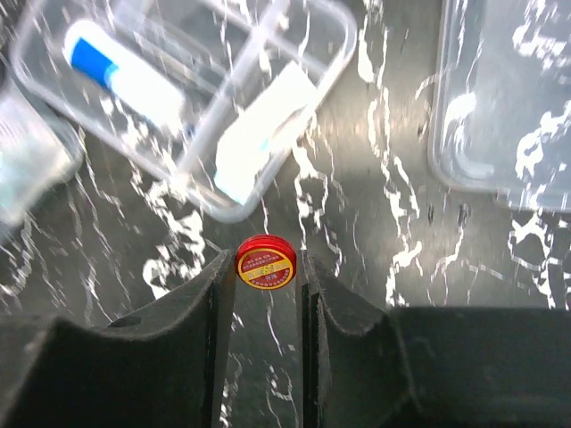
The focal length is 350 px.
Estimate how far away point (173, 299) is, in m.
0.09
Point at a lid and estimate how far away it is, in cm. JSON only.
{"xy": [266, 258], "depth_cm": 14.4}
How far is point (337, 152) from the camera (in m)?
0.25
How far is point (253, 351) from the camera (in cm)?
28.2
